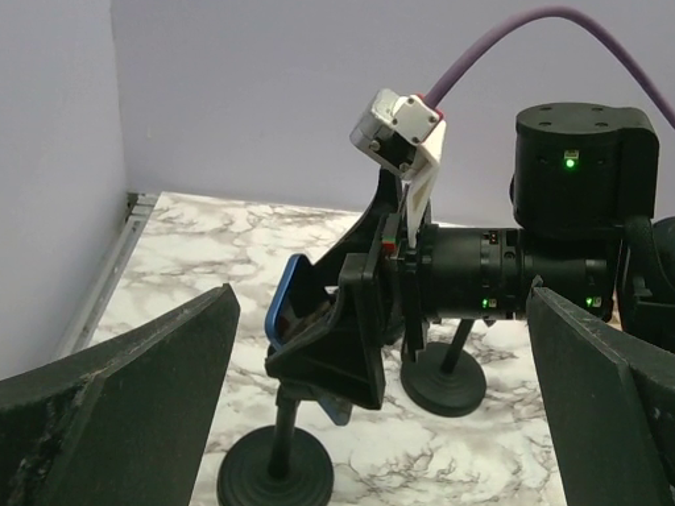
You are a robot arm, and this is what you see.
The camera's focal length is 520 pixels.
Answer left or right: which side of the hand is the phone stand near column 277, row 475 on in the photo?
Left.
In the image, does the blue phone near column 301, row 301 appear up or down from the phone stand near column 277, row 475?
Up.
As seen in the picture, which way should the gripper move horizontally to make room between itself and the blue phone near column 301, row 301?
Right.
